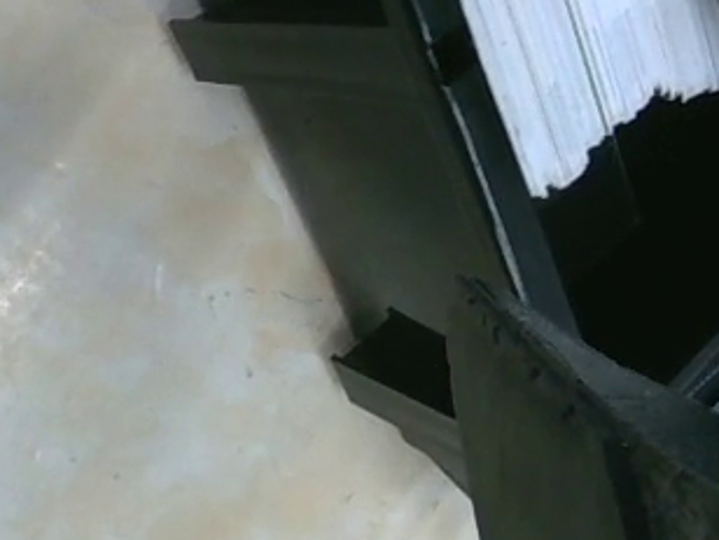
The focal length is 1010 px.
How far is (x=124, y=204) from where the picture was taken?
20.4 centimetres

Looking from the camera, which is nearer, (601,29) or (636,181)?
(601,29)

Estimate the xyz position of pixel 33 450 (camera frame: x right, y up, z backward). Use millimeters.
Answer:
(-67, -37, -204)

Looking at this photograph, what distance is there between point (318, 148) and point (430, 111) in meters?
0.054

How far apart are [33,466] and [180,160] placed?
0.230 feet

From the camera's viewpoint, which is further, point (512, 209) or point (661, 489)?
point (512, 209)

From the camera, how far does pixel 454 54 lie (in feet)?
0.482

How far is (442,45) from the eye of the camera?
0.145 metres

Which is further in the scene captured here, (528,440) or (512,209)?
(512,209)

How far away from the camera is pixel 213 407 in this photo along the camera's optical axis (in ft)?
0.757

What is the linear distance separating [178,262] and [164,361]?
0.022m

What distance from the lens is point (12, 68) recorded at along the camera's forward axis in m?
0.182

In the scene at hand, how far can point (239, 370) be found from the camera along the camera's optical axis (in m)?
0.233

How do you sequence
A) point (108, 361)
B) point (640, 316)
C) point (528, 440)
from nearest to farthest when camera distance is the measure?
point (528, 440) < point (108, 361) < point (640, 316)

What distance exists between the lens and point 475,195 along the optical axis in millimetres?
157

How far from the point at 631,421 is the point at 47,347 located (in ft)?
0.450

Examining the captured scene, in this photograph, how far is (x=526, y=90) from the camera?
16.0 cm

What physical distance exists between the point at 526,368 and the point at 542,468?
0.42 inches

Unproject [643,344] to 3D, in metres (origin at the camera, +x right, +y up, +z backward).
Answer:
(0.068, -0.017, -0.265)

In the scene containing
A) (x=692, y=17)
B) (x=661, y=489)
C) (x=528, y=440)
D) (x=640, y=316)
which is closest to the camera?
(x=661, y=489)

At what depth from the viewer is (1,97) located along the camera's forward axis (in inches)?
7.17

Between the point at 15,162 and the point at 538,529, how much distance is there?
4.87 inches

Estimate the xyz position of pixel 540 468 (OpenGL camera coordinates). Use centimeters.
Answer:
(1.8, -2.0, -10.8)
